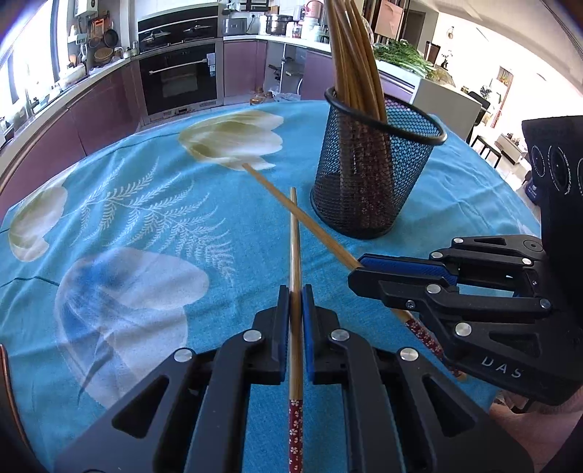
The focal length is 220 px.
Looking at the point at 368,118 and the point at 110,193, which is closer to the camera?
the point at 368,118

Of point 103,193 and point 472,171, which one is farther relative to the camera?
point 472,171

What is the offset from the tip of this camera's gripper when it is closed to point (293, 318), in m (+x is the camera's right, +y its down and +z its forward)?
(0.000, 0.008, -0.020)

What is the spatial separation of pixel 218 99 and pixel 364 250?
8.010ft

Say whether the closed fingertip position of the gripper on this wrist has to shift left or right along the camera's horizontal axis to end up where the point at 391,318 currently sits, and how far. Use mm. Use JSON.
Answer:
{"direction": "right", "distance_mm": 67}

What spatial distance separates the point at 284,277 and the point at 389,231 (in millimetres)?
102

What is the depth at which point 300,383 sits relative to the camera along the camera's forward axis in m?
0.098

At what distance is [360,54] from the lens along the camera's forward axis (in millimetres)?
128

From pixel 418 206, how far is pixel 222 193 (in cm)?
19.6

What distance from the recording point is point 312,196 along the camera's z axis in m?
0.196

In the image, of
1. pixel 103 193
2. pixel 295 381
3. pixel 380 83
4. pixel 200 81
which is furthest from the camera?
pixel 200 81

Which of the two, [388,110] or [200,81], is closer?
[388,110]

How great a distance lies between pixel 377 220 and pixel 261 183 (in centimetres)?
10.5

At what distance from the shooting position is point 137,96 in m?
1.455

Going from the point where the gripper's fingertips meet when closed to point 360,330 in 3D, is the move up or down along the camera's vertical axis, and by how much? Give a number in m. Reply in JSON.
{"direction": "down", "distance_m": 0.026}

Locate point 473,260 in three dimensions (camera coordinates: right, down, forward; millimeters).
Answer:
(102, 14, 97)

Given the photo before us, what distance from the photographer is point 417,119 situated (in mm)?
144

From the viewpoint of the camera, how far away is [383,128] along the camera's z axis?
10.2 centimetres

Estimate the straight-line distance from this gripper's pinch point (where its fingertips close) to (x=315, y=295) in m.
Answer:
0.020

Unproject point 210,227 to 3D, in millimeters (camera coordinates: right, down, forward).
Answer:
(-66, -6, 167)

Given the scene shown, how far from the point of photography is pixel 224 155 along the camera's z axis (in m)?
0.224

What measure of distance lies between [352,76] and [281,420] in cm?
23.0

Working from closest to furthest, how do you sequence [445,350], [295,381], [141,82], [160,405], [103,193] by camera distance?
[160,405], [445,350], [295,381], [103,193], [141,82]

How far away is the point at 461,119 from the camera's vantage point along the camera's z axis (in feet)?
2.375

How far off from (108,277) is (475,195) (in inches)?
17.03

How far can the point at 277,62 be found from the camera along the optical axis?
1.447 meters

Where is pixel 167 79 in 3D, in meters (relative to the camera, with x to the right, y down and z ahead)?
(-1.224, -1.503, 1.515)
